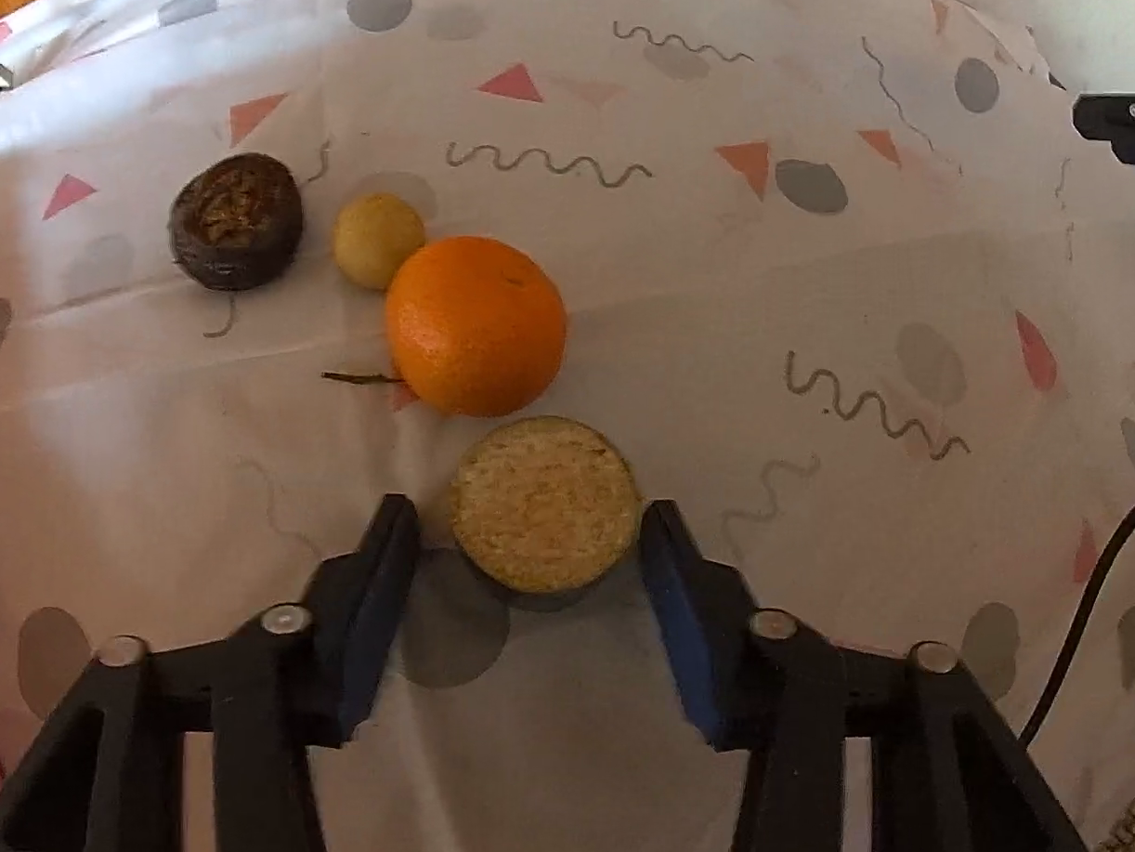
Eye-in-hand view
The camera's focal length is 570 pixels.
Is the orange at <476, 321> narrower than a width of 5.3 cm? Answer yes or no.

yes

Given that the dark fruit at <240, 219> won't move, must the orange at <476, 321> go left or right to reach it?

left

